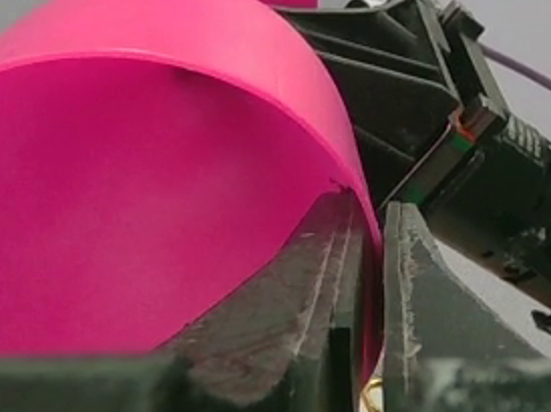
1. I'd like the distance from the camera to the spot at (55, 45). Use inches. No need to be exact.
about 4 inches
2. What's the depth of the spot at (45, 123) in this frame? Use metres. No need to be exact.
about 0.16 metres
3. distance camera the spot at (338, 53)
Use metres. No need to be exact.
about 0.26 metres
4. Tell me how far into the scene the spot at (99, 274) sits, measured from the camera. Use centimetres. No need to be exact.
about 17 centimetres
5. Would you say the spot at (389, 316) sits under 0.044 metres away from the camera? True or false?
false
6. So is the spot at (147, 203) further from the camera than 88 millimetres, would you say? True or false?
true
